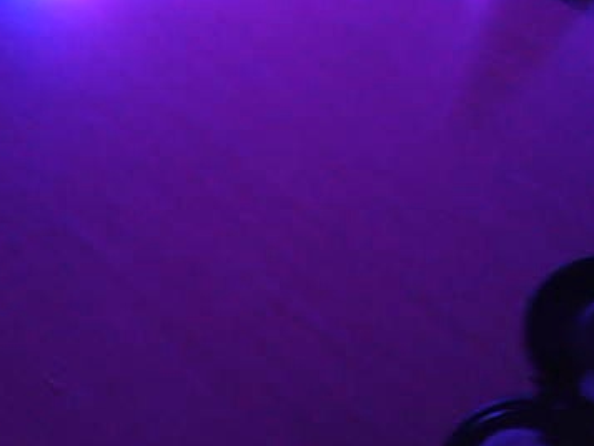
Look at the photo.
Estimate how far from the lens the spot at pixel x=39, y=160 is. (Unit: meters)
It's roughly 0.542 meters from the lens.
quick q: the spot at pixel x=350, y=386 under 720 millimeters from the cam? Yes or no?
Yes
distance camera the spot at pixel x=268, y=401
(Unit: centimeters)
Around 45.5 centimeters.
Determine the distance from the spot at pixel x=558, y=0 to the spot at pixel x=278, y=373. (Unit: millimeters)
About 720 millimeters, straight-line.
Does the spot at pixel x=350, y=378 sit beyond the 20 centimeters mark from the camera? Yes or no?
Yes
